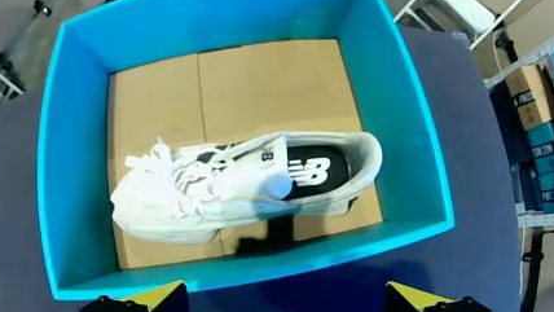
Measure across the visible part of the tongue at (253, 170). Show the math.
Physical size: about 4.3 cm
Opposite edges: (253, 149), (253, 198)
Size in the image = 198 - 149 = 49 px
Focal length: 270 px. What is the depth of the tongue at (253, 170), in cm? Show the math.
Depth = focal length * physical size / size in the image = 270 * 4.3 / 49 = 23.7 cm
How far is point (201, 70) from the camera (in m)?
0.342
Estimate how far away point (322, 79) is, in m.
0.365
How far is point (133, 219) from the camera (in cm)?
24.7
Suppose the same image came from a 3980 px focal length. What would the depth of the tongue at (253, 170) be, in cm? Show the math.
Depth = focal length * physical size / size in the image = 3980 * 4.3 / 49 = 349.3 cm
